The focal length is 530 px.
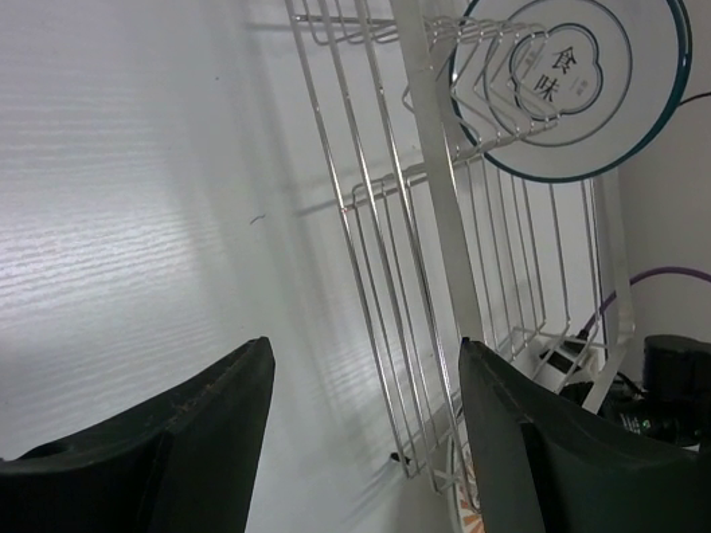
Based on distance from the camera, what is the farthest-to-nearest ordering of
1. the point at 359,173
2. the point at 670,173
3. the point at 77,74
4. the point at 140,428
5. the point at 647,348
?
the point at 670,173
the point at 647,348
the point at 359,173
the point at 77,74
the point at 140,428

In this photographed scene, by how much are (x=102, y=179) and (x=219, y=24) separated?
0.109m

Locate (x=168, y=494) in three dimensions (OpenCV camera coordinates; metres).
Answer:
(-0.028, 0.034, 0.079)

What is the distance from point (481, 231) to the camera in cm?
49.7

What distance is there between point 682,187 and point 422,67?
2.939 feet

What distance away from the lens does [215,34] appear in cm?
28.3

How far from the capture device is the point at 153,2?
0.841 ft

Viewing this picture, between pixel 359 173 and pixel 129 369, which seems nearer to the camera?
pixel 129 369

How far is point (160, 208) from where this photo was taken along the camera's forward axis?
0.254m

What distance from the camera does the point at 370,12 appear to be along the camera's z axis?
37.9 centimetres

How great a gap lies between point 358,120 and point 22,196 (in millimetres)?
217

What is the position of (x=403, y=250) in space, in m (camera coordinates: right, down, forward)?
(0.037, -0.012, 0.401)

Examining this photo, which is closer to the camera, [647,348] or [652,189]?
[647,348]

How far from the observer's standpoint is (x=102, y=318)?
0.231 metres

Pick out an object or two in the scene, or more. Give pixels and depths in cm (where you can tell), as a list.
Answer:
- rack [415,245]
- ringed plate [583,77]: 42.4 cm

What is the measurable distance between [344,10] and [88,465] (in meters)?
0.357

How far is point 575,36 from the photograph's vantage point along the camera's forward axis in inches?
16.49

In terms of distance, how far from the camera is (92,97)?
9.16 inches
